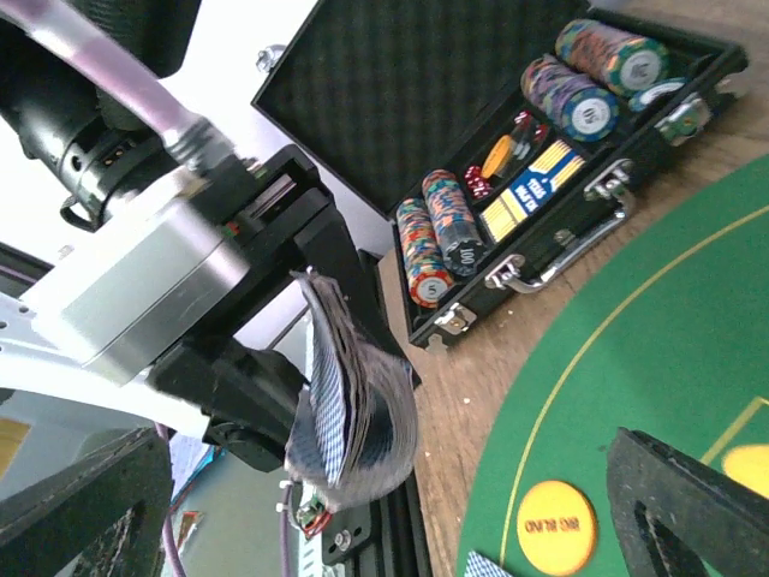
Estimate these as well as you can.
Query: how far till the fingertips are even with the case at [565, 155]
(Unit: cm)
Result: Roughly 31.1 cm.
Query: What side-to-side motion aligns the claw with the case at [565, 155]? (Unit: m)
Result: 0.140 m to the right, approximately.
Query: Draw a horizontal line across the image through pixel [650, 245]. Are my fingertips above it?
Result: No.
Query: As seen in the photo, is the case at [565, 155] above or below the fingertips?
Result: In the photo, the case at [565, 155] is above the fingertips.
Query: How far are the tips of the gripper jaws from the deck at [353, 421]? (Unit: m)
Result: The fingertips are 0.035 m from the deck at [353, 421].
